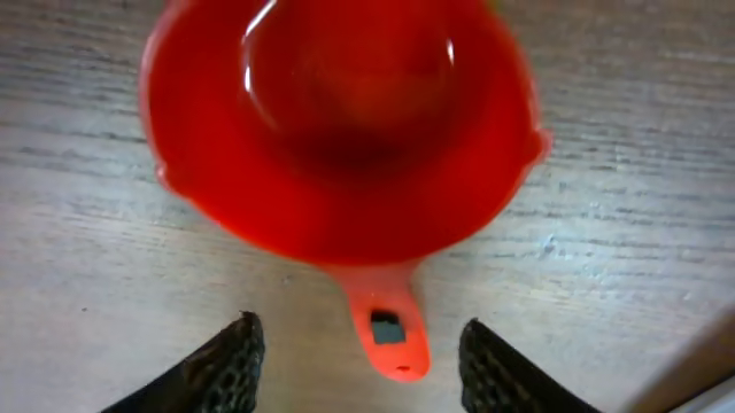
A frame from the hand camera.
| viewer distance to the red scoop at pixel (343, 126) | 0.08 m |
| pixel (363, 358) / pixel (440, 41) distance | 0.12 m |
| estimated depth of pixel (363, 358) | 0.15 m |
